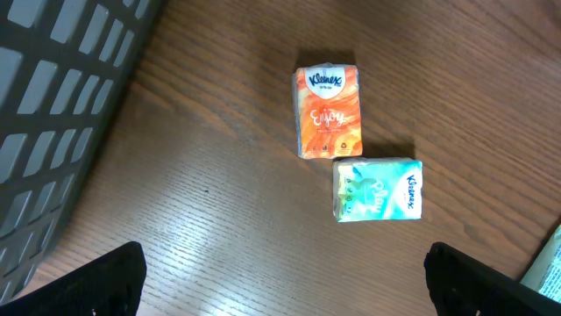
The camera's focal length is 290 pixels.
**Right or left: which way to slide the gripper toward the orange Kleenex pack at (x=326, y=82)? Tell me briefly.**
I'd say right.

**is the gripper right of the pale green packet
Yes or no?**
no

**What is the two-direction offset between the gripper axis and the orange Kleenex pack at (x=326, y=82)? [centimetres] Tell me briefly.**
Move 3.6 cm to the right and 2.6 cm up.

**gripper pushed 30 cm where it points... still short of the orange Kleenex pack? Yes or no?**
no

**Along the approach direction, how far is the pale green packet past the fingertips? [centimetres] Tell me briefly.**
Estimated 13.3 cm.

